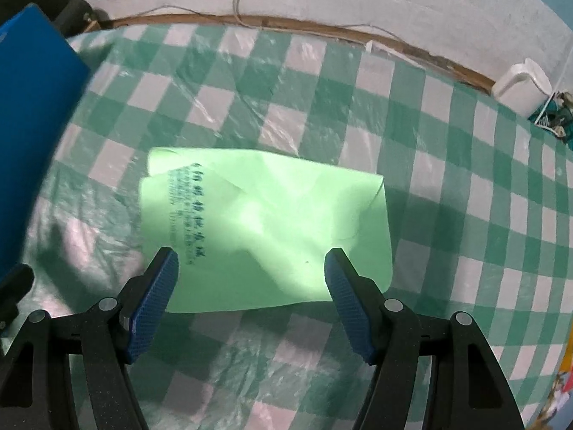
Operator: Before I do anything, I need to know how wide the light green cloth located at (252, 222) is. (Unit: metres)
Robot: 0.11
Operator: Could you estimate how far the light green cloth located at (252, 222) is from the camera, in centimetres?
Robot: 17
